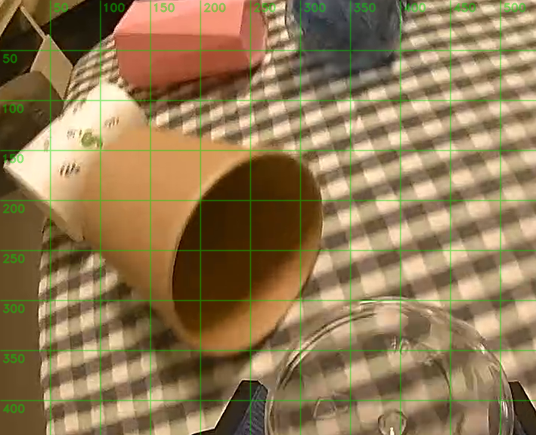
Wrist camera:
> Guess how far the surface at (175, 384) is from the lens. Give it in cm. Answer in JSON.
{"estimate_cm": 22.2}
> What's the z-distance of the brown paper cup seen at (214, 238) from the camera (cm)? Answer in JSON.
{"estimate_cm": 24.9}
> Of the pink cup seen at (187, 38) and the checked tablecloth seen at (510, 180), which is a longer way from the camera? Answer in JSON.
{"estimate": "pink cup"}
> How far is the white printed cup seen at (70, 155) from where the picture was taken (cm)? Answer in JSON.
{"estimate_cm": 25.6}
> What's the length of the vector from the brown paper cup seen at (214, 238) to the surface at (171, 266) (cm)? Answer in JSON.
{"estimate_cm": 9.3}
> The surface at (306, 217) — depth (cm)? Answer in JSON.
{"estimate_cm": 21.9}
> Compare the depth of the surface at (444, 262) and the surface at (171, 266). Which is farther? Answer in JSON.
{"estimate": "surface at (444, 262)"}
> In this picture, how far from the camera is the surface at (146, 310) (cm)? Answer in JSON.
{"estimate_cm": 24.9}
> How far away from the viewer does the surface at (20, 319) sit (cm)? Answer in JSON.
{"estimate_cm": 59.3}
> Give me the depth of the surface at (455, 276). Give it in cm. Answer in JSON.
{"estimate_cm": 20.0}
